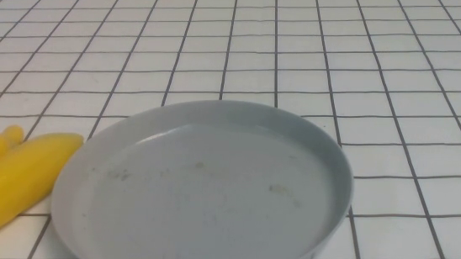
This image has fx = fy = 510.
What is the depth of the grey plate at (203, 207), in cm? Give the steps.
Real size ≈ 19.1 cm
Opposite edges: (51, 200), (350, 200)
Size in pixels = 350 − 51 = 299 px
Distance = focal length × real size / size in pixels = 510 × 19.1 / 299 = 32.6 cm
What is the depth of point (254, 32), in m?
0.591
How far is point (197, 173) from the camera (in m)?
0.376
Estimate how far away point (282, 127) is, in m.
0.408
